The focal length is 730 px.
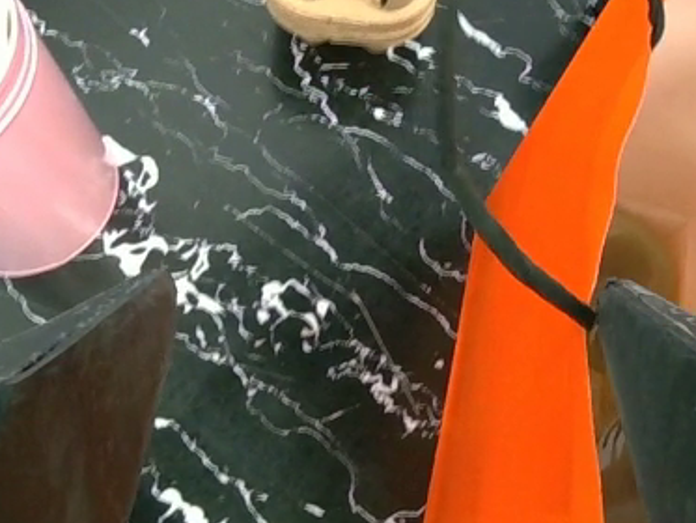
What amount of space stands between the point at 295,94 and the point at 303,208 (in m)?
0.079

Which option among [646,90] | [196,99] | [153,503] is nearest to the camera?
[646,90]

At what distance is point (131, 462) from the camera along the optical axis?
0.429ft

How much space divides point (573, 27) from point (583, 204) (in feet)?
1.097

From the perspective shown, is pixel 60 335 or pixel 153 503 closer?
pixel 60 335

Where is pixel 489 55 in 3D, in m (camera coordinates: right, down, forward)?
(0.097, -0.140, 0.481)

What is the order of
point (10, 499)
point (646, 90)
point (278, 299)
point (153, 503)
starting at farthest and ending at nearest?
1. point (278, 299)
2. point (153, 503)
3. point (646, 90)
4. point (10, 499)

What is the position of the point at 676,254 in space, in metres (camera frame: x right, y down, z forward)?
(0.184, -0.003, 0.395)

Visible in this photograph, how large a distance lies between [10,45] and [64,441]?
0.245 meters

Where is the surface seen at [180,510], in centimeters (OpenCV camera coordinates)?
(-8.6, 12.8, 39.2)

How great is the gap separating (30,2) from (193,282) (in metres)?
0.224

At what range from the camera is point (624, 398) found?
135 millimetres

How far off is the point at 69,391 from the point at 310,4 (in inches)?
13.66

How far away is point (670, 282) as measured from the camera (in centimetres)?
39.1

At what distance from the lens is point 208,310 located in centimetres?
42.3

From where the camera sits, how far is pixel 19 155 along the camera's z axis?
32.8 cm

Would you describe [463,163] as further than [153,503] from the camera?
Yes

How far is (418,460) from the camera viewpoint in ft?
1.321

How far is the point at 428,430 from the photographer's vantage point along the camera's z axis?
408 mm

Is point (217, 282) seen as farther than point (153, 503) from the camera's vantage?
Yes

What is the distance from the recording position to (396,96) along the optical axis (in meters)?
0.469

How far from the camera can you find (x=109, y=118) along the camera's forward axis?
456mm

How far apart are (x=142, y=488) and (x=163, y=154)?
19.1 centimetres
